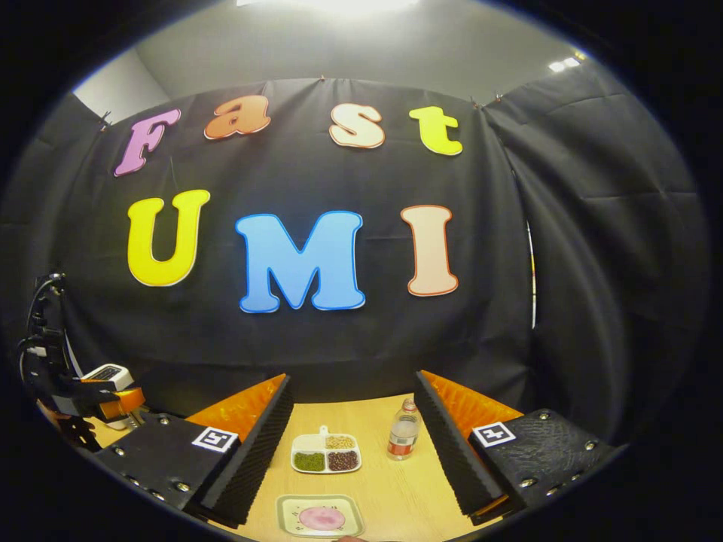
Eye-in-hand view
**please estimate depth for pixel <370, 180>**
about 594 millimetres

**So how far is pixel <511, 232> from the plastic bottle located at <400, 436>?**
about 698 millimetres

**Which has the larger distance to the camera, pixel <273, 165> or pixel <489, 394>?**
pixel <489, 394>

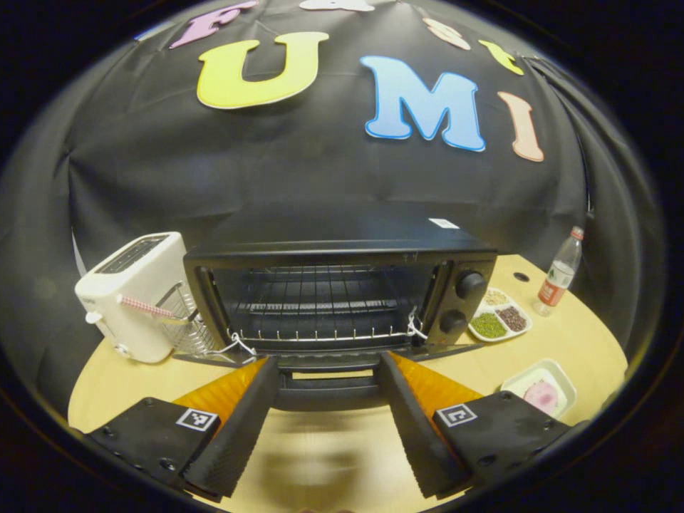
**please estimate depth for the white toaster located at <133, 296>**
about 207 millimetres

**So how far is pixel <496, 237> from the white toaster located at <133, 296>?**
about 899 millimetres

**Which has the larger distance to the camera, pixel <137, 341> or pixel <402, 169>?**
pixel <402, 169>

